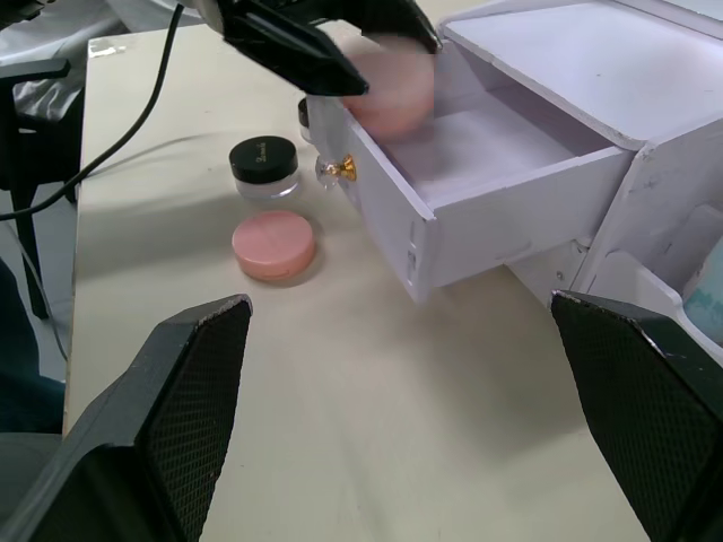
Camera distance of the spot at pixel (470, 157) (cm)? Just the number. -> 24.5
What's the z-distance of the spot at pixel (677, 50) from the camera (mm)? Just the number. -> 233
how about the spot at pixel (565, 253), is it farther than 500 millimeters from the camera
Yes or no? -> no
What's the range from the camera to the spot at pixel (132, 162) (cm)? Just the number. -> 37.8
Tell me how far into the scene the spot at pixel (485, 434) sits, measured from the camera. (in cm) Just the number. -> 21.4
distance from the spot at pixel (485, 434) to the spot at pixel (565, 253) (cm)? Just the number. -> 9.9
